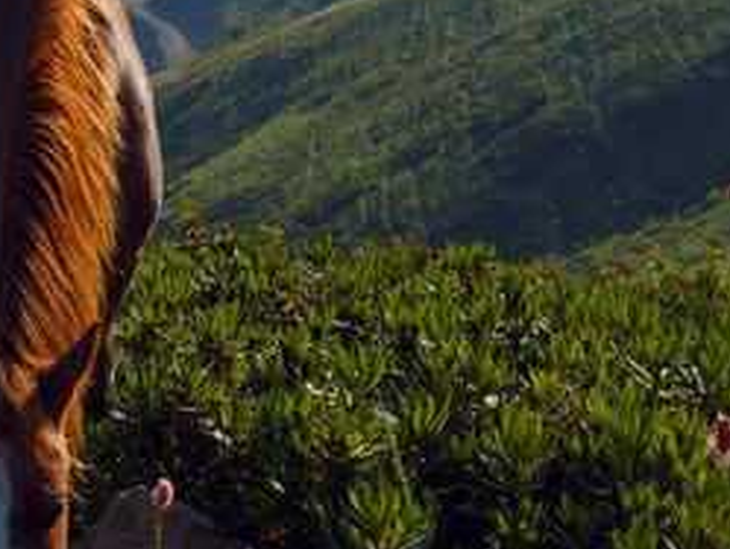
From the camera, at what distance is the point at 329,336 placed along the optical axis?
7.53 metres

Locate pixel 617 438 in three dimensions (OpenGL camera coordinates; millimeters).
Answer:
(1028, -671, -5393)

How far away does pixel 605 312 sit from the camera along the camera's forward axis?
7859mm

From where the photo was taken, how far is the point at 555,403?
6.01 metres

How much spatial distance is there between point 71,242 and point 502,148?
214 ft

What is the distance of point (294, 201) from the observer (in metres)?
69.4

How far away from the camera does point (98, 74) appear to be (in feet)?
17.9

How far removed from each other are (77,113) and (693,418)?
2936mm

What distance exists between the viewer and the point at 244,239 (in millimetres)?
10227

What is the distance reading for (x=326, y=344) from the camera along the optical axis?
7.19 metres

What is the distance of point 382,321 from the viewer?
7.61 metres

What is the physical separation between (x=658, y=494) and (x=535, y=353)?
2.18 m

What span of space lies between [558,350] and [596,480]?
4.63 feet

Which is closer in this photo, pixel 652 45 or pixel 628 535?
pixel 628 535

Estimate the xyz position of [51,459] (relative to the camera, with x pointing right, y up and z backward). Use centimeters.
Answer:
(-104, -61, -423)

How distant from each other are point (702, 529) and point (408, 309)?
3.01 meters

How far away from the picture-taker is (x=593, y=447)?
17.9ft

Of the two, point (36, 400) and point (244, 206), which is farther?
point (244, 206)

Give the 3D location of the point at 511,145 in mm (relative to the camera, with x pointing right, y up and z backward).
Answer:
(7775, 6919, -69147)

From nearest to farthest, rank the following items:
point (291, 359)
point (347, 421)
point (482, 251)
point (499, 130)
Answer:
point (347, 421) < point (291, 359) < point (482, 251) < point (499, 130)

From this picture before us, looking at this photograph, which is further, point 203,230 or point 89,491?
point 203,230

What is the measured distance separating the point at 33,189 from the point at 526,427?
2.23 metres

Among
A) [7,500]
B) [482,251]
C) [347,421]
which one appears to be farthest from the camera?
[482,251]
